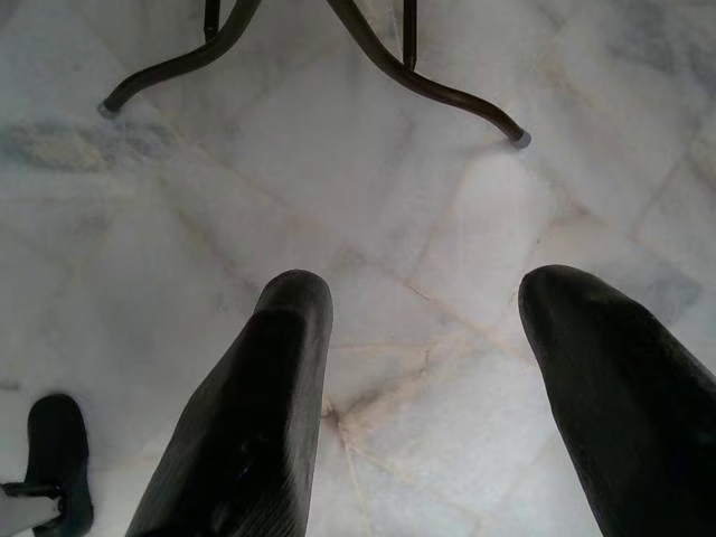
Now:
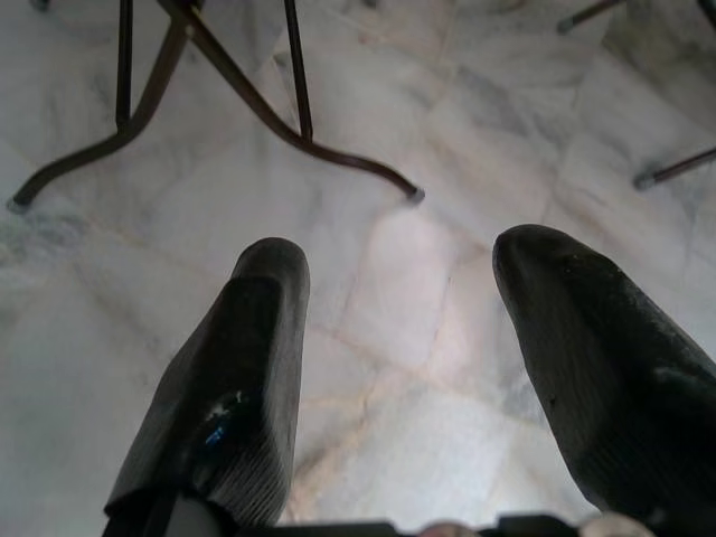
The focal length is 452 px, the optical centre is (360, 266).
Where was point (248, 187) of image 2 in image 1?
[336, 109]
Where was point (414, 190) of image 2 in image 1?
[519, 134]
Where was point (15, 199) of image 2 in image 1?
[105, 104]
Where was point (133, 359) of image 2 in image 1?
[211, 280]
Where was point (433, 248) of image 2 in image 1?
[527, 203]
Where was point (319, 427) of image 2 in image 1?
[378, 371]
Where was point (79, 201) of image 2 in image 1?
[166, 110]
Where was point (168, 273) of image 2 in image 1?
[247, 197]
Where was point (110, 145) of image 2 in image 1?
[197, 60]
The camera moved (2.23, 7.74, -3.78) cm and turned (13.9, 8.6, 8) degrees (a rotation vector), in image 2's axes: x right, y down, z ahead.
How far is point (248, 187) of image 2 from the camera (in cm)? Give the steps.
Same point in image 1: (336, 109)
Lens distortion: small
Corrected for the turn = (336, 109) rotated by (-13.9, -8.6, -8) degrees = (256, 232)
Shift in y = 232 − 187 = 45 px
Pixels from centre = 232 − 266 = -34 px
Depth = (focal length × move down − pixels from centre × move ahead) / shift = (452 × 7.74 − (-34) × (-3.78)) / 45 = (3498.48 − 128.52) / 45 = 3369.96 / 45 = 74.9 cm
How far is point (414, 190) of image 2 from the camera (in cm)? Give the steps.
Same point in image 1: (519, 134)
Lens distortion: small
Corrected for the turn = (519, 134) rotated by (-13.9, -8.6, -8) degrees = (430, 235)
Shift in y = 235 − 190 = 45 px
Pixels from centre = 235 − 266 = -31 px
Depth = (focal length × move down − pixels from centre × move ahead) / shift = (452 × 7.74 − (-31) × (-3.78)) / 45 = (3498.48 − 117.18) / 45 = 3381.3 / 45 = 75.1 cm
